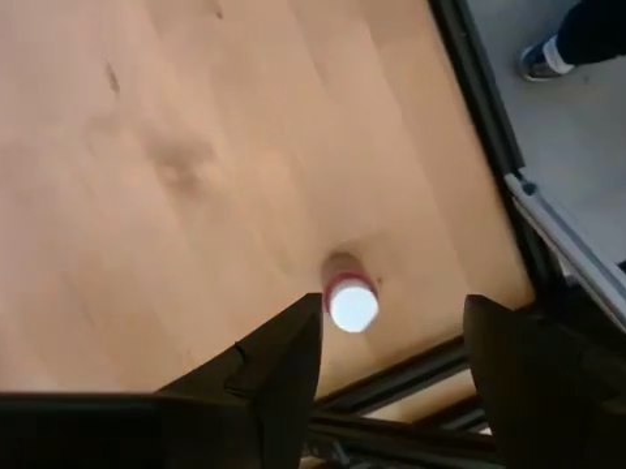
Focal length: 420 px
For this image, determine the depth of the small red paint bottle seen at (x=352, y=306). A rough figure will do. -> About 0.23 metres
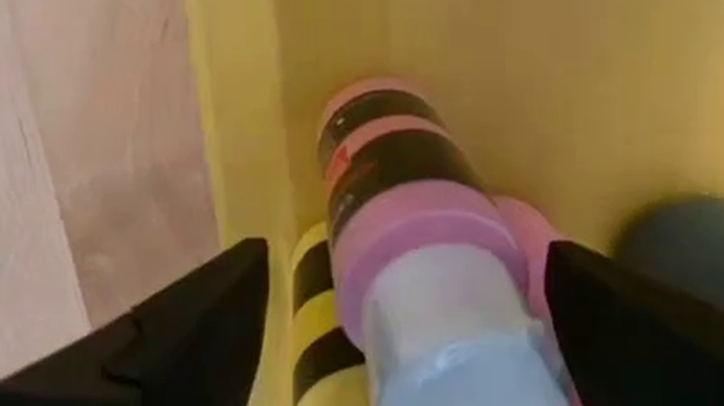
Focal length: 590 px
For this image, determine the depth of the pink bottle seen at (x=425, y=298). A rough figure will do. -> About 0.08 metres
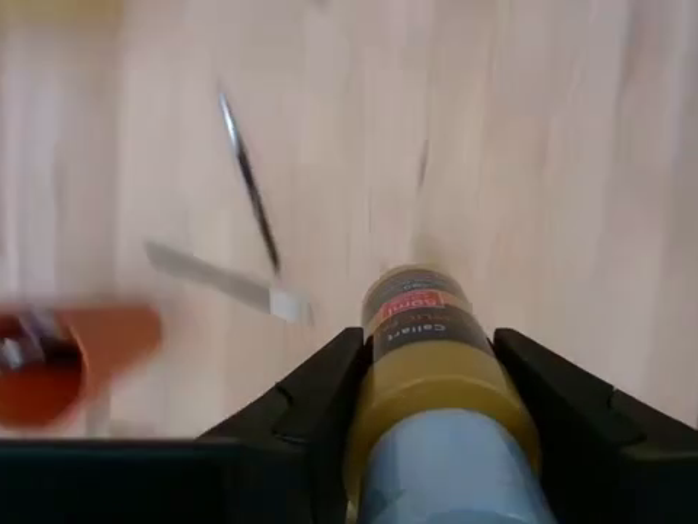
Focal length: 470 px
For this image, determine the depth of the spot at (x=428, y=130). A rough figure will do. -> About 0.35 metres
